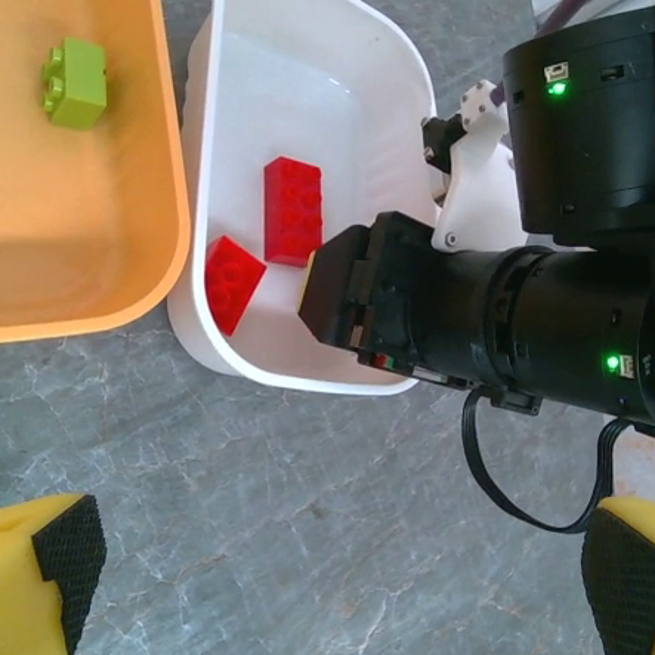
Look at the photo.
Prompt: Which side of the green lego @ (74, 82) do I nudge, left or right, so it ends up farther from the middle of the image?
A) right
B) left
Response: A) right

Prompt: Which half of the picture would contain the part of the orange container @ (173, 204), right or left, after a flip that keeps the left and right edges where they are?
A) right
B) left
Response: B) left

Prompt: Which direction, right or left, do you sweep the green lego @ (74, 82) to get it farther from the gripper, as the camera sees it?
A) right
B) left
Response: B) left

